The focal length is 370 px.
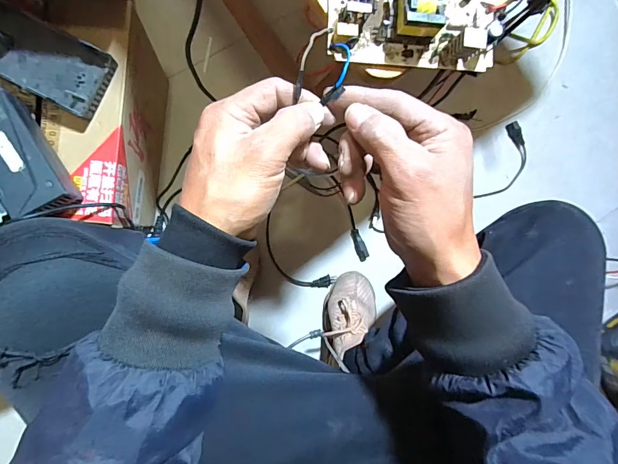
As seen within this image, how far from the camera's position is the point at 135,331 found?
22.4 centimetres

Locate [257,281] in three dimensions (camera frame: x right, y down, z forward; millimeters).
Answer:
(-112, 104, 789)

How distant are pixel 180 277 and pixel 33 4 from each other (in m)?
0.493

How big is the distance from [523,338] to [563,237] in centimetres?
26.2

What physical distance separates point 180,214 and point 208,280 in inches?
1.76

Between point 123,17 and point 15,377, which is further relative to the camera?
point 123,17

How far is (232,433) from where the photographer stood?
1.022 ft

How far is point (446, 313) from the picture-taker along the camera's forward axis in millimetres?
254

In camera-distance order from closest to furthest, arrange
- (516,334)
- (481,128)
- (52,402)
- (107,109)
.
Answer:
(52,402)
(516,334)
(107,109)
(481,128)

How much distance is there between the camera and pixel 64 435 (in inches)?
8.37

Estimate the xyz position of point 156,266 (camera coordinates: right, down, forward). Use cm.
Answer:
(-9.4, 2.0, 22.1)

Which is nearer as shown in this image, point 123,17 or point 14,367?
point 14,367

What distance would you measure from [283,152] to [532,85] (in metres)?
0.910

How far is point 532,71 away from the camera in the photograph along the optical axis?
88.8cm

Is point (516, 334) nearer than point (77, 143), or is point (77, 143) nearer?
point (516, 334)

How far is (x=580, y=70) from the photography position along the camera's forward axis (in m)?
0.897

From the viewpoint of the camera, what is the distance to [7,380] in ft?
0.810

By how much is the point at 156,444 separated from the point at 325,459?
181 mm

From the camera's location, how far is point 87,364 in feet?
0.710

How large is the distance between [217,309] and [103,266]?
10.2 cm

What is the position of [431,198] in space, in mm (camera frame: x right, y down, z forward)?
(72, -20, 223)

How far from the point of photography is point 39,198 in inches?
16.68

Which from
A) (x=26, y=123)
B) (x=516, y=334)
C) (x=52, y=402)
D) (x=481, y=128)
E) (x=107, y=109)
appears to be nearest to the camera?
(x=52, y=402)
